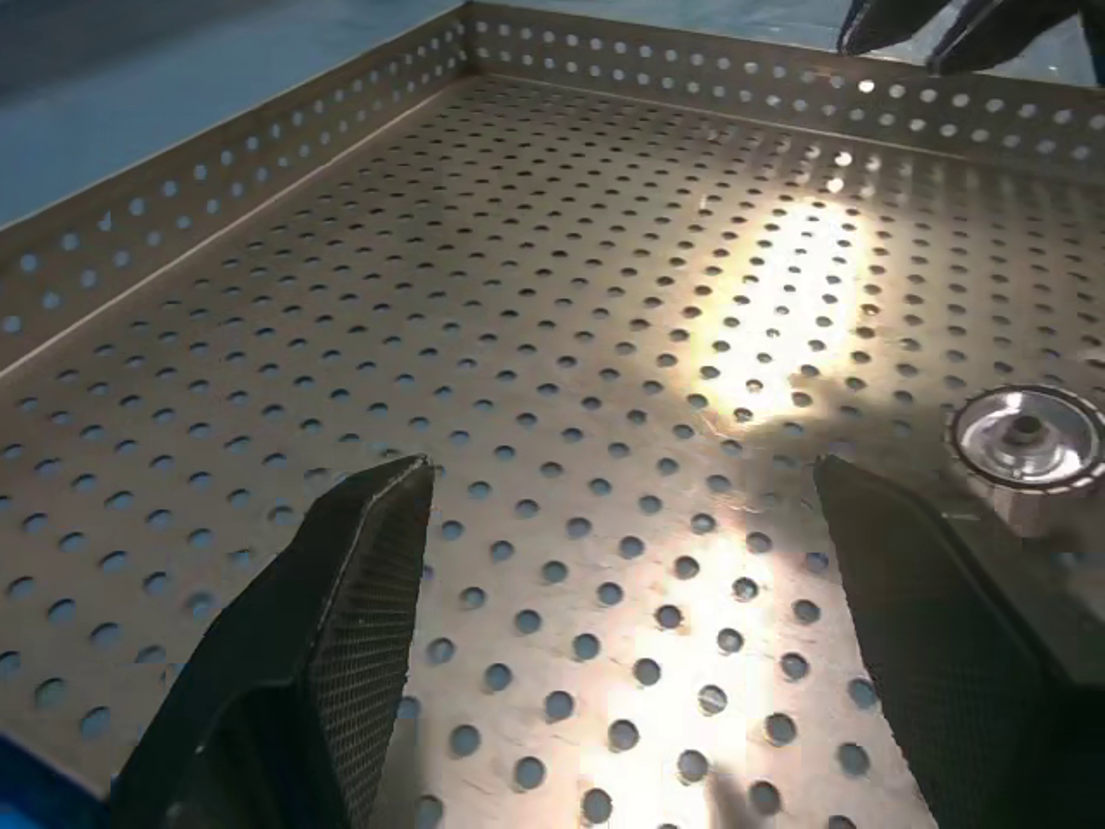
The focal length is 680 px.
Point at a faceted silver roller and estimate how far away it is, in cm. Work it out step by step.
Location: (1026, 444)
Edge pixels: (984, 392), (1078, 498)
Apparent span = sqrt((1078 - 984)^2 + (498 - 392)^2) = 142 px
True span ≈ 3.3 cm
Depth = focal length * true span / apparent span = 680 * 3.3 / 142 = 15.8 cm
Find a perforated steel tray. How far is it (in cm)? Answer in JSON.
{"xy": [624, 268], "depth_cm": 26.7}
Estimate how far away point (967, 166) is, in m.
0.333
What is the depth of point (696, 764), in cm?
14.1
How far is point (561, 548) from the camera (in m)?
0.178
